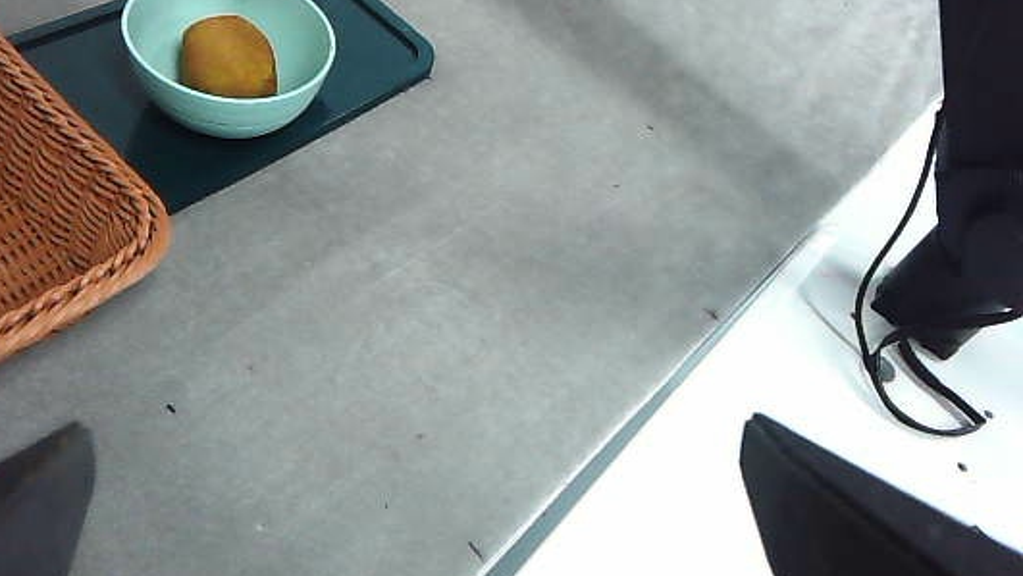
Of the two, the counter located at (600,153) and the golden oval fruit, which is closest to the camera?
the golden oval fruit
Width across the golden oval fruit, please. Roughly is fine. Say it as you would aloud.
six centimetres
